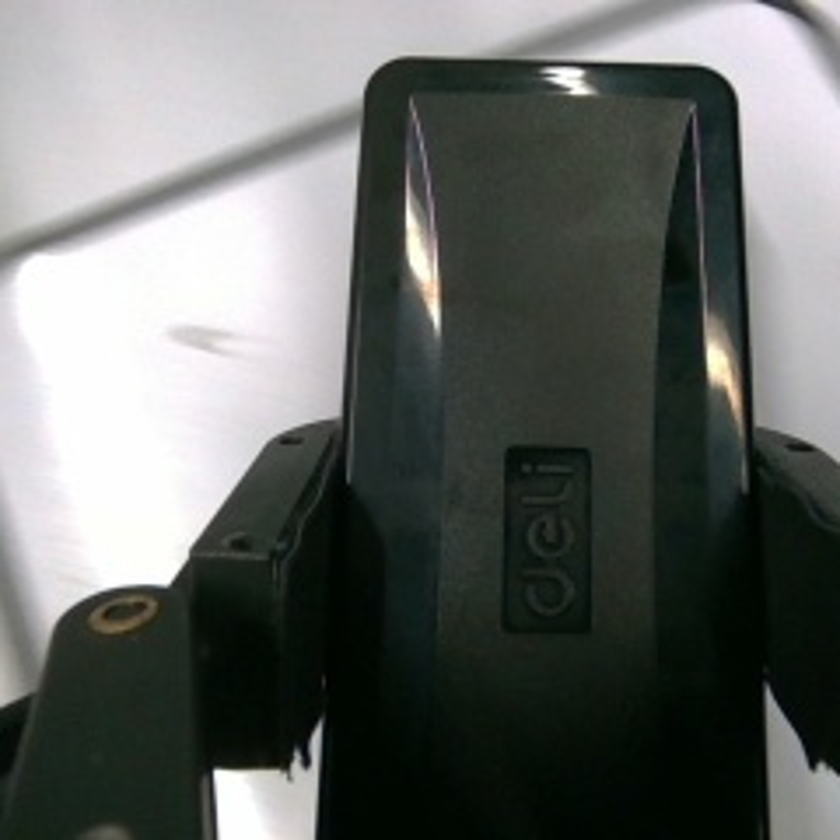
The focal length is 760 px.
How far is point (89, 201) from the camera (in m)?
0.127
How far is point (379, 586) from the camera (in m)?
0.078
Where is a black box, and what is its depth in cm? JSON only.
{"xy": [540, 439], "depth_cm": 8.0}
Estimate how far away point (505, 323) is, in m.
0.082
